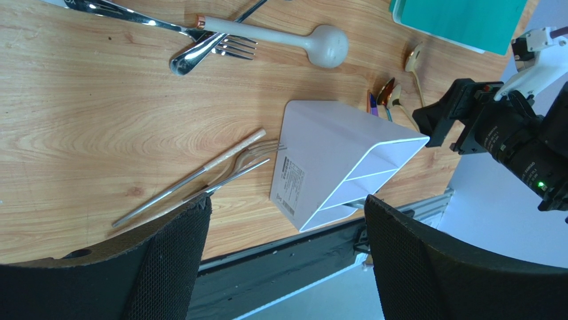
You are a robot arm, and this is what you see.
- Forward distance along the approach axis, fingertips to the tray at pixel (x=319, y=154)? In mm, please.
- Around 119 mm.
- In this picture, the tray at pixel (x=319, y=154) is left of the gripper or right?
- Right.
